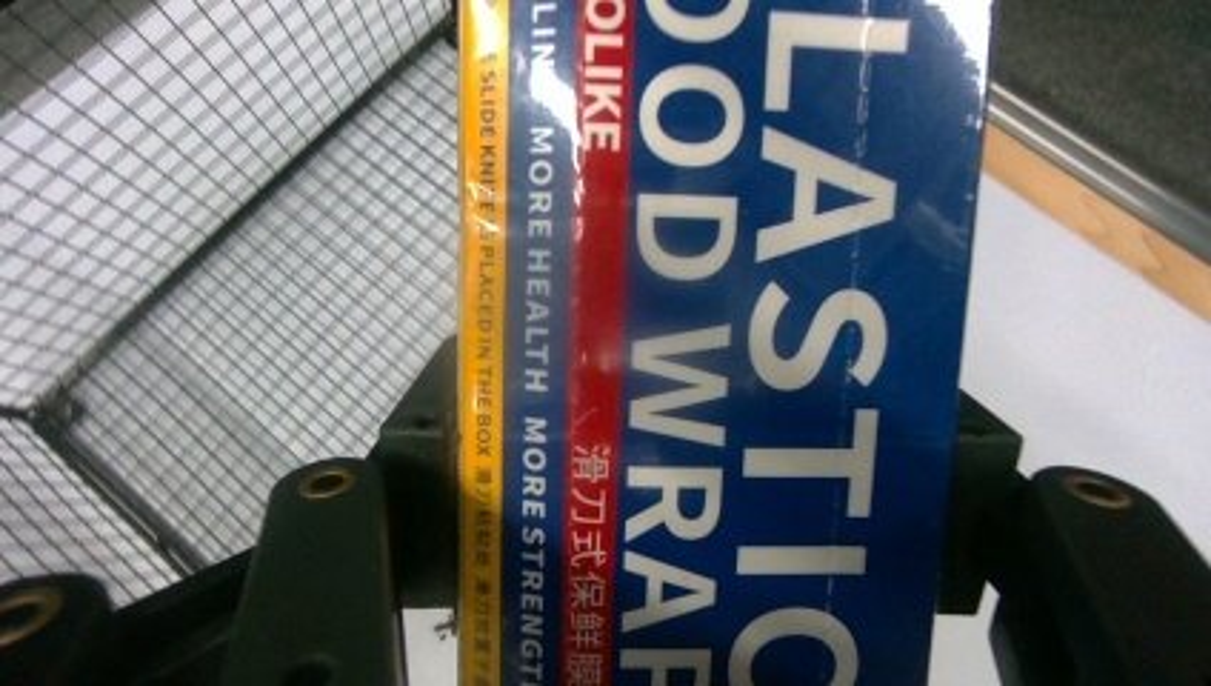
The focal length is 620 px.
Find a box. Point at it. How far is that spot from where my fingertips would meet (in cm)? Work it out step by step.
Where the fingertips would meet: pixel (653, 378), depth ≈ 11.2 cm
Box: pixel (721, 150), depth ≈ 6.0 cm
Forward = object depth - fingertip depth = 6.0 - 11.2 = -5.2 cm
Right of the fingertips ≈ 0.2 cm
Down from the fingertips ≈ -2.5 cm
Straight-line distance = √(forward² + right² + down²) = √((-5.2)² + 0.2² + (-2.5)²) = 5.8 cm
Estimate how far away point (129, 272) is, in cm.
31.8
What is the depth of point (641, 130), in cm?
5.9
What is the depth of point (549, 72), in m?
0.06
